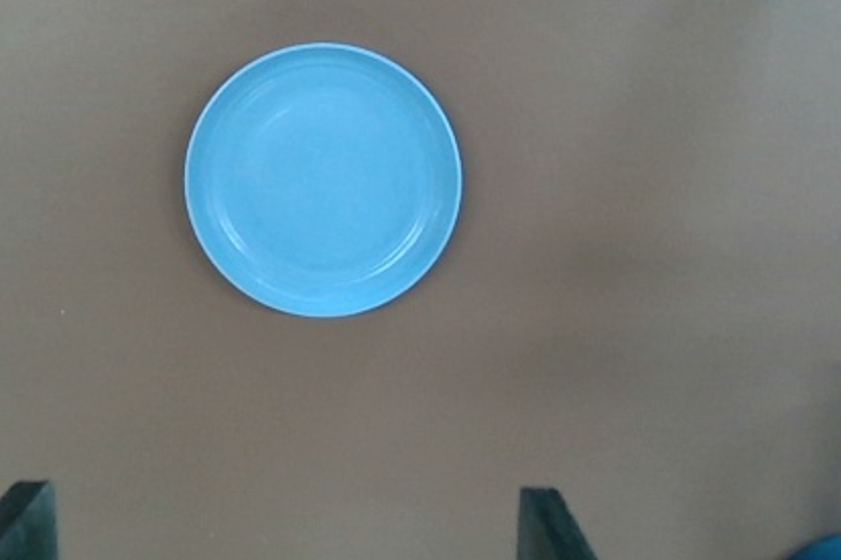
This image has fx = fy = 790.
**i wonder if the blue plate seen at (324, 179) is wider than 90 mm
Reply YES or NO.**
YES

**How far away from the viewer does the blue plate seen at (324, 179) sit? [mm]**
585 mm

